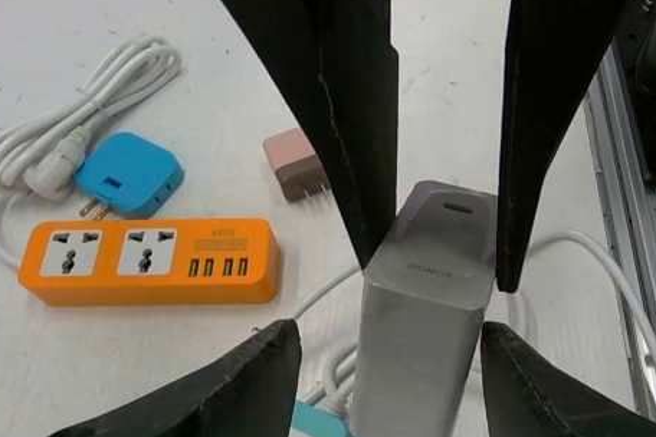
Taking horizontal pixel position as a number rising toward the right, does the white charger score lower than the orange power strip?
no
To shift a digital zoom from framing the white charger to framing the orange power strip, which horizontal direction must the view pan in the image, left or right?
left
